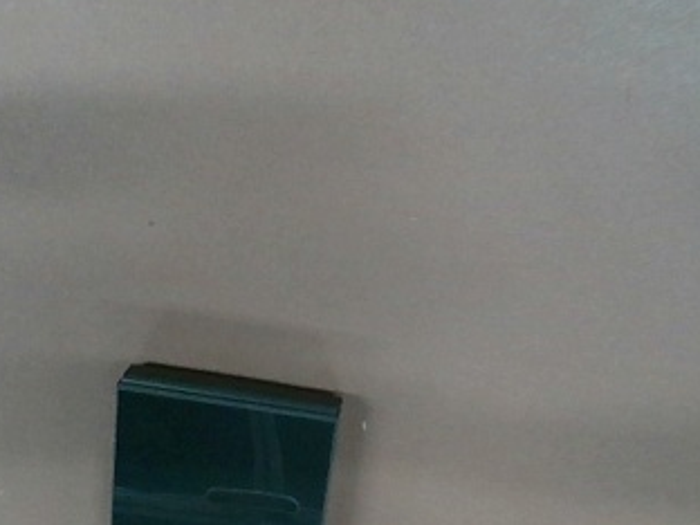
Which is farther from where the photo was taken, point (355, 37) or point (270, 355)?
point (270, 355)

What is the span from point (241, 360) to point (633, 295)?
0.123 m

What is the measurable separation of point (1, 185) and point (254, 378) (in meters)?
0.102

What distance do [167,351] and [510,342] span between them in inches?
4.33

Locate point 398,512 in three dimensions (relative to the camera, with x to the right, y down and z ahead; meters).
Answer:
(0.016, 0.084, 0.288)

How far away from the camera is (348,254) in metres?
0.269

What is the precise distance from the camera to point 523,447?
279 mm

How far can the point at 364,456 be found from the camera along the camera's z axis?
11.20 inches

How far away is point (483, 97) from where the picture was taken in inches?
10.04

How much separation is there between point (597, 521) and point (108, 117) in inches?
7.96

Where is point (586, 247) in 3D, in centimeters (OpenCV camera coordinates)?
(7.0, -0.4, 26.3)

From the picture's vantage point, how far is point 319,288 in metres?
0.272

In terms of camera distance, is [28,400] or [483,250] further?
[28,400]

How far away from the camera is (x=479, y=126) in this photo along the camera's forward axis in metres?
0.257

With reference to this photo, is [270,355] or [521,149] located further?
[270,355]

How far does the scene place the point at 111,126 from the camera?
0.265 meters

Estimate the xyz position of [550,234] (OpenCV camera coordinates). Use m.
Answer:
(0.059, -0.008, 0.263)

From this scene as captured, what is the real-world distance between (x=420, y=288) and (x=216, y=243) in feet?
0.213

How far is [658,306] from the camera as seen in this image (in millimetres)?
265

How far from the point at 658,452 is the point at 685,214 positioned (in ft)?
0.249

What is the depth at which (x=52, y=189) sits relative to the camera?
0.887 ft
